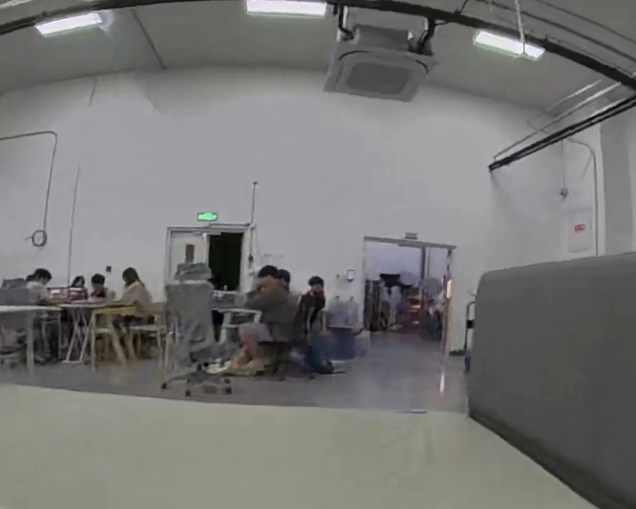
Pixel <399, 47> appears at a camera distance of 3.77 metres.
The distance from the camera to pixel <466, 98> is 7.80 metres.
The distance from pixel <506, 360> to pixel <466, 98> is 7.94 metres.
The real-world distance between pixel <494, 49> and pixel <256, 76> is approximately 4.24 metres.
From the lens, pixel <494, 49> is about 6.22 metres away.
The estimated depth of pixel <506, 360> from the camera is 1.10 metres.
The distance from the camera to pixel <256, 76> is 7.54 metres.
